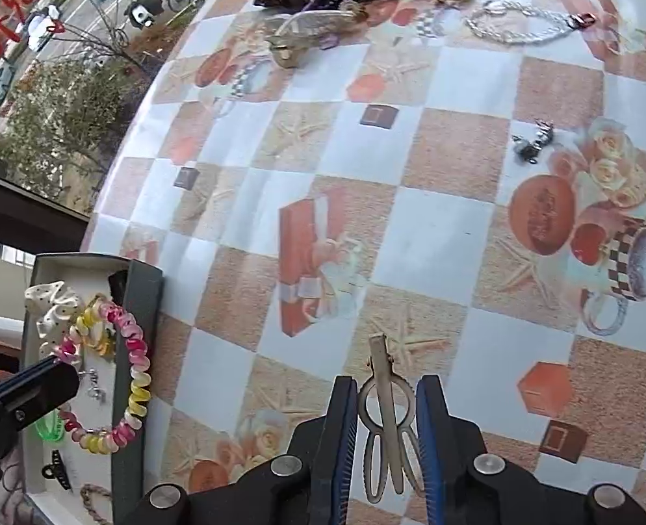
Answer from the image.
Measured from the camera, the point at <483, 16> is 27.1 centimeters away.
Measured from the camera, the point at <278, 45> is 32.2 centimeters away.
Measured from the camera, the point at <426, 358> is 22.0 centimeters away.
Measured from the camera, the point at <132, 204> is 36.5 centimeters away.
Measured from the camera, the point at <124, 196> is 37.6 centimeters away.
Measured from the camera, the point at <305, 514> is 6.5 centimeters away.
